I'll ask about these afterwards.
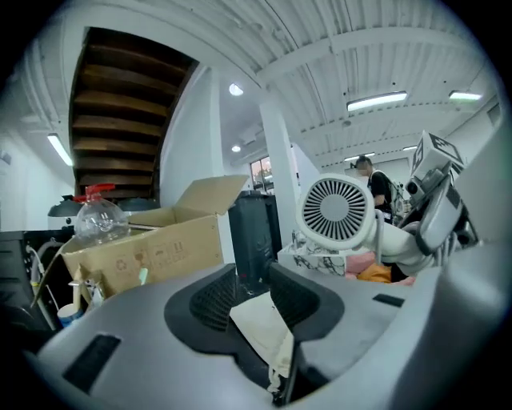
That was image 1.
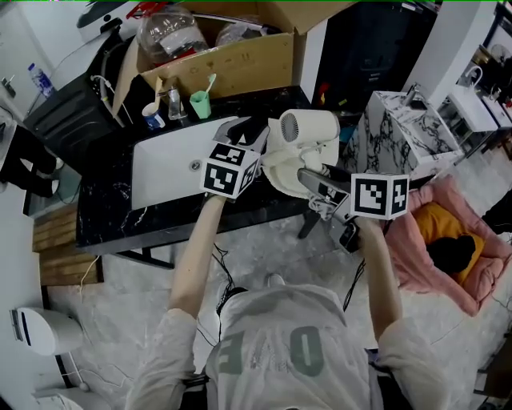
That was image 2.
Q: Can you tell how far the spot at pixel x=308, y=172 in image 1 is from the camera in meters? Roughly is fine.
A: 5.5 meters.
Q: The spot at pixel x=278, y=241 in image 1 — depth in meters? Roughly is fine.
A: 1.5 meters.
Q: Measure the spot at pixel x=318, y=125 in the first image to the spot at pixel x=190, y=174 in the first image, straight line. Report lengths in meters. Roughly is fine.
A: 3.0 meters.
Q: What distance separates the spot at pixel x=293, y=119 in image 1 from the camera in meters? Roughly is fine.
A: 2.2 meters.
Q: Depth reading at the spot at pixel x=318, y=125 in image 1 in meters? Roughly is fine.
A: 2.4 meters.
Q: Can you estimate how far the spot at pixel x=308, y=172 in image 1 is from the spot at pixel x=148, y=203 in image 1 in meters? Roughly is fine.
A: 6.0 meters.
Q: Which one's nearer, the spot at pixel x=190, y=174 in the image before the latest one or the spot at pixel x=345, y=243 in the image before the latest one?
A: The spot at pixel x=345, y=243 in the image before the latest one.
